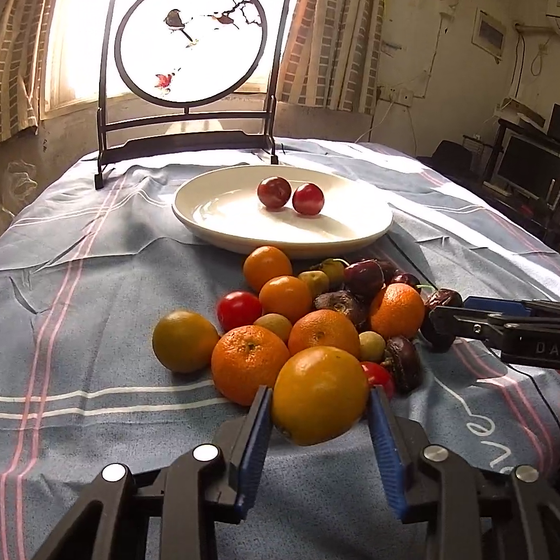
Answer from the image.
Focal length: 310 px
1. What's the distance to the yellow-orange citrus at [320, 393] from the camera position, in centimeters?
It's about 10.8 cm away.
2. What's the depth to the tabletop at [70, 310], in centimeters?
I'd say 19.7 cm.
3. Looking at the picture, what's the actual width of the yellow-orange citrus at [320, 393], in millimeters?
Just about 40 mm.
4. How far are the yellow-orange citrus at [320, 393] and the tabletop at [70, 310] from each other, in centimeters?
I get 22.8 cm.
